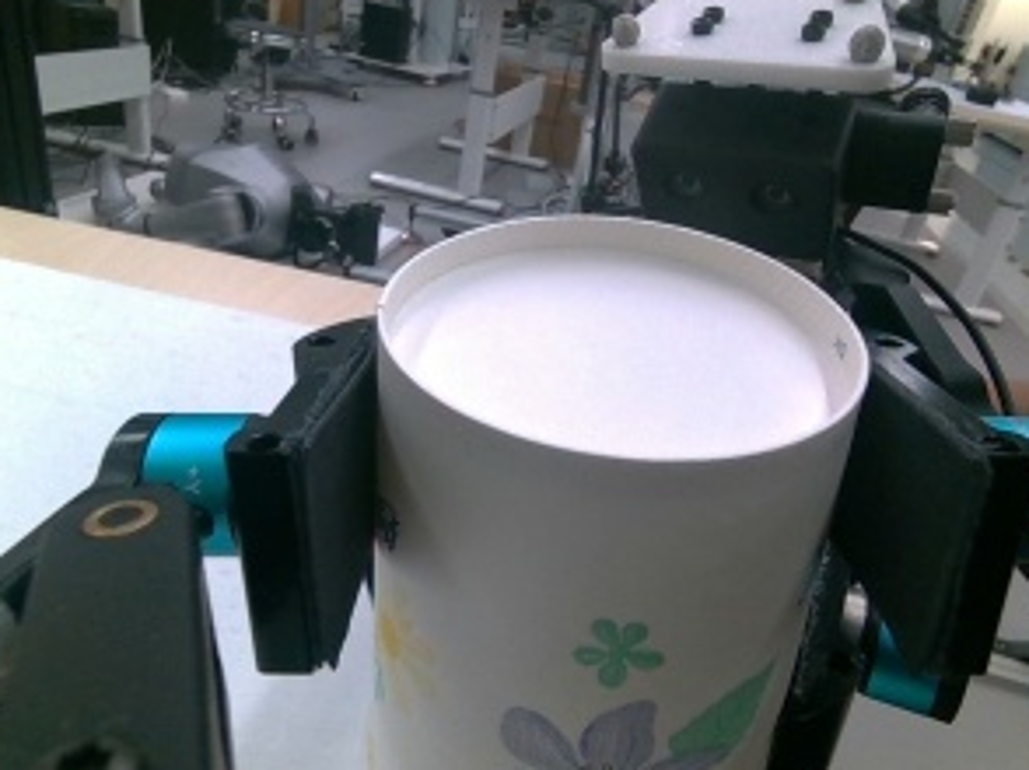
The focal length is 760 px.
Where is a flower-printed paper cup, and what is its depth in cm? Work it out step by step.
Pixel: (624, 369)
Endpoints: (386, 500), (827, 507)
Apparent size = √((827 − 386)² + (507 − 500)²) = 441 px
Physical size ≈ 5.0 cm
Depth = focal length × physical size ÷ apparent size = 760 × 5.0 ÷ 441 = 8.6 cm
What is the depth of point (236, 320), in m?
0.46
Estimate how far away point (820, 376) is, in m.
0.09
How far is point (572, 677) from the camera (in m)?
0.08
